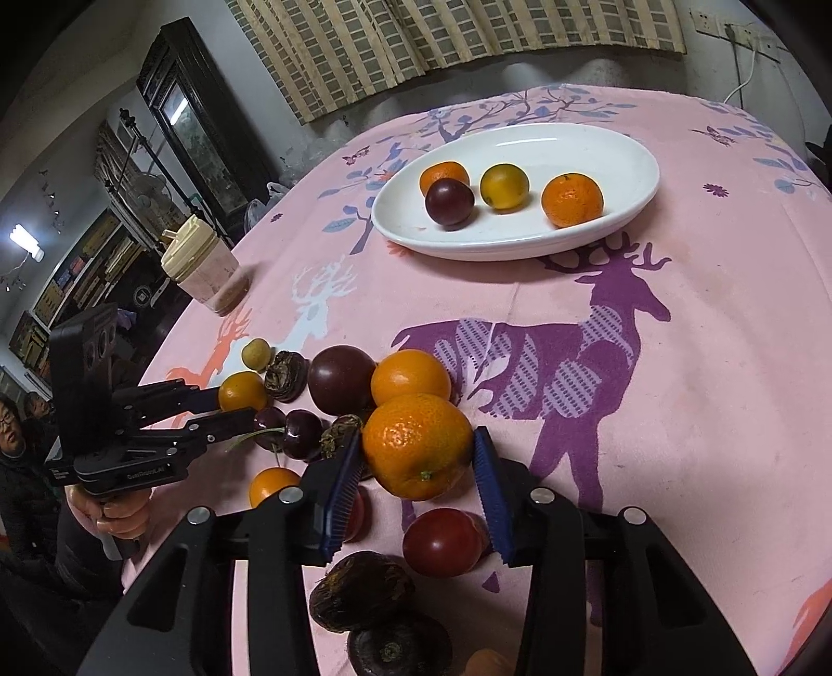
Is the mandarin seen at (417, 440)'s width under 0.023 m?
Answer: No
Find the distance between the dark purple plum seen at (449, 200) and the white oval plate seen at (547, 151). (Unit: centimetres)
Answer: ~15.3 cm
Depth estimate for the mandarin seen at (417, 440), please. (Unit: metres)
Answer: ~0.103 m
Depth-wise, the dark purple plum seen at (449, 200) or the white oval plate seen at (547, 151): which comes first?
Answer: The dark purple plum
